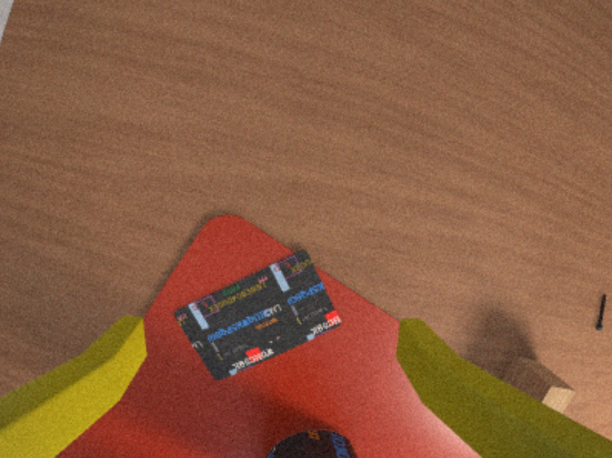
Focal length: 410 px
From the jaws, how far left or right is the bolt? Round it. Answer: right: 28 centimeters
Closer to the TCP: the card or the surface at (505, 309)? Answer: the card
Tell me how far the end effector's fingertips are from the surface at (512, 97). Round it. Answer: 22 centimeters
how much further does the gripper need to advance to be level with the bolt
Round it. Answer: 13 centimeters
